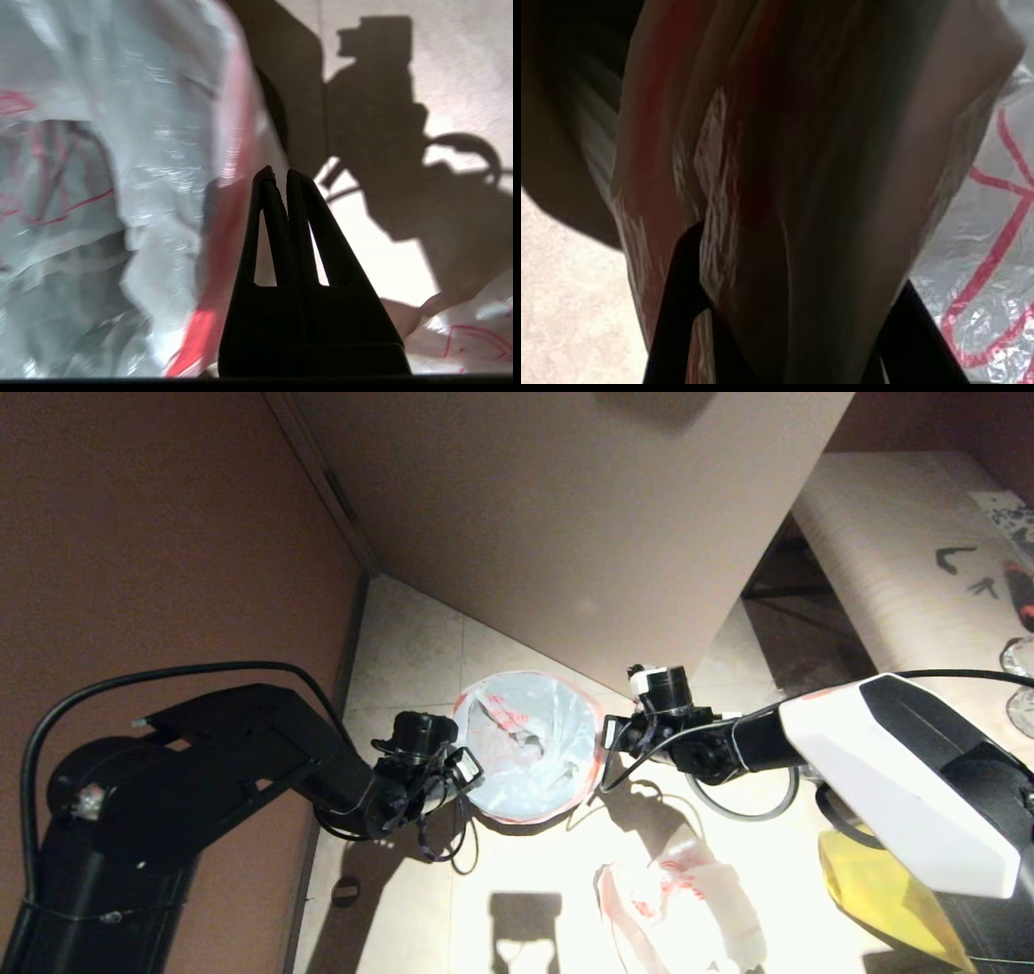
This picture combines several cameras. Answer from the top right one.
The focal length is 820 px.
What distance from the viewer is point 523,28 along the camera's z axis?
13.78 inches

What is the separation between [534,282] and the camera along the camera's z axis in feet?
1.255

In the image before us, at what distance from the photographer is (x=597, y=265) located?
0.394 metres

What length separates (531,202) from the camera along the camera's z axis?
1.219ft
